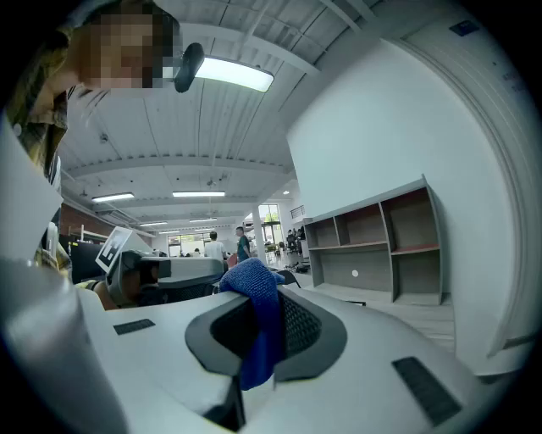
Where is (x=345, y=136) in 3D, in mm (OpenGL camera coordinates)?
(582, 644, -802)

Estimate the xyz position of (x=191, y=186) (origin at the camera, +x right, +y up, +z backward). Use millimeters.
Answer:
(-2025, 854, -2927)

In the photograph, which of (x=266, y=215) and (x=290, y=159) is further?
(x=266, y=215)

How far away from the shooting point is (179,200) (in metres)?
3.280

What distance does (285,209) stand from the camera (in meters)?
4.565

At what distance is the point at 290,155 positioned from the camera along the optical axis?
8.775 feet

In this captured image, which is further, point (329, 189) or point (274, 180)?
point (274, 180)

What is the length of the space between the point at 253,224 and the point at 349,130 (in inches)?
163.54

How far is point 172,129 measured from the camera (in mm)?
1361

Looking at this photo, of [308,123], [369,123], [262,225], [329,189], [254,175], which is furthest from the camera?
[262,225]

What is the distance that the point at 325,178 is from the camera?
3.361 ft

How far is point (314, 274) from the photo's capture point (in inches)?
40.43

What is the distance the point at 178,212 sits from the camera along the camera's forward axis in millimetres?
4156

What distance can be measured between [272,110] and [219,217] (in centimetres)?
416.6

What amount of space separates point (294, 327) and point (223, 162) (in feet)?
9.064

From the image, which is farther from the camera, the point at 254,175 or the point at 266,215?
the point at 266,215

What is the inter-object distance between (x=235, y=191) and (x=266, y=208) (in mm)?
1277

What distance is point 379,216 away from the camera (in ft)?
2.147

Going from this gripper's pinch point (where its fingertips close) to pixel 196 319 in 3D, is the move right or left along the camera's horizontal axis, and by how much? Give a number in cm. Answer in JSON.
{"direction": "left", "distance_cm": 3.1}

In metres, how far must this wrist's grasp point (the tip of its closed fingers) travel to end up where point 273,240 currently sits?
4.593

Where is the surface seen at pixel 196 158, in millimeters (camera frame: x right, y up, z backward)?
(-1398, 1161, -2093)

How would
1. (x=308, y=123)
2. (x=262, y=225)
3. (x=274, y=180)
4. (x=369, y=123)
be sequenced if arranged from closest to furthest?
(x=369, y=123)
(x=308, y=123)
(x=274, y=180)
(x=262, y=225)

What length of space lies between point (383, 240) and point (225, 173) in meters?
3.070

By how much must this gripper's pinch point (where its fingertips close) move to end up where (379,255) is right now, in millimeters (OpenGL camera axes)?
(701, -178, -545)

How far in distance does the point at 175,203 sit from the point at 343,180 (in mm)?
4084

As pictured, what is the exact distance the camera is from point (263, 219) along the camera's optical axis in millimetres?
4655

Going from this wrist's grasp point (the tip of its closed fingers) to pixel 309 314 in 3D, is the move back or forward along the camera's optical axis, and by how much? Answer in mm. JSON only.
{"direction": "back", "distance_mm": 44}
